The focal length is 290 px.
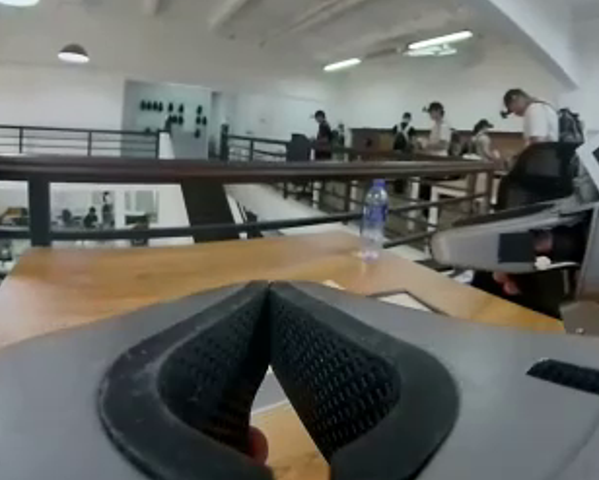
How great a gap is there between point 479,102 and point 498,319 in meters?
5.474

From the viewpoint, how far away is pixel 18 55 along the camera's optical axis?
3.180 m

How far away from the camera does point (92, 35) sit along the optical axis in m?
3.768

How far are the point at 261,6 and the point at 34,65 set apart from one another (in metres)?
4.656

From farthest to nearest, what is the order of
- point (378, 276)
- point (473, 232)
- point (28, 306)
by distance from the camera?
1. point (378, 276)
2. point (28, 306)
3. point (473, 232)

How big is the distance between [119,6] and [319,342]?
6.678 m

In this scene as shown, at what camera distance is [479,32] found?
355.9 centimetres

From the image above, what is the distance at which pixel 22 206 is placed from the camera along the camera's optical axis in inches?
161.57

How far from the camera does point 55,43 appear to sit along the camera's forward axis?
3.467 m

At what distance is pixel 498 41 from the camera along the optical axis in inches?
153.24

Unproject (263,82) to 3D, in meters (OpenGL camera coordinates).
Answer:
(-0.772, 3.510, -5.866)

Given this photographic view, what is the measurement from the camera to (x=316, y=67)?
6.074m

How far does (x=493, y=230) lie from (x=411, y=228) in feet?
9.622

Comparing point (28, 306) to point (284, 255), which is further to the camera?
point (284, 255)

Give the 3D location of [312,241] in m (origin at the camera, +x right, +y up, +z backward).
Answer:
(0.041, -0.007, -0.986)

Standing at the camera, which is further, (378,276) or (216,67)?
(216,67)

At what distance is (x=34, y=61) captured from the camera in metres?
3.397

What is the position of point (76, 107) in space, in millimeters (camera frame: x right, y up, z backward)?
(-4357, 2285, -4288)

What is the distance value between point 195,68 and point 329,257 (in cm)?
595.7

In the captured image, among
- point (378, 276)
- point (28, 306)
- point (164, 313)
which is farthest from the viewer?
point (378, 276)

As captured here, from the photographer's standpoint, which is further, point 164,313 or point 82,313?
point 82,313

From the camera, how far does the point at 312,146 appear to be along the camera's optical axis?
421.5 centimetres

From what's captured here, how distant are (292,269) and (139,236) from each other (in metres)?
0.500
